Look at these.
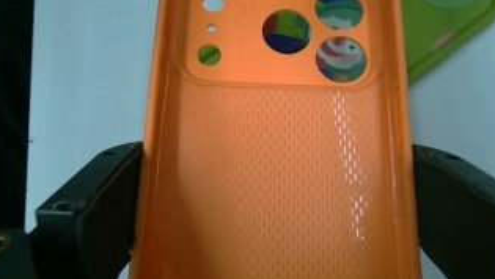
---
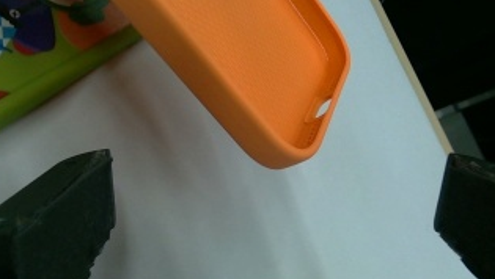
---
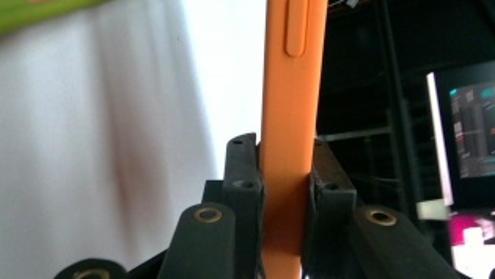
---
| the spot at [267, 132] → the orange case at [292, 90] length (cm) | 1.1 |
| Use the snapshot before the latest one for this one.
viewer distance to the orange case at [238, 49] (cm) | 10.5 |
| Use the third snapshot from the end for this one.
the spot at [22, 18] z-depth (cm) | 24.9 |
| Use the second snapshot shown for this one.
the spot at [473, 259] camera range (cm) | 7.8 |
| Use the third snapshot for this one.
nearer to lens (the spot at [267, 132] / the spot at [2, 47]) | spot at [267, 132] |
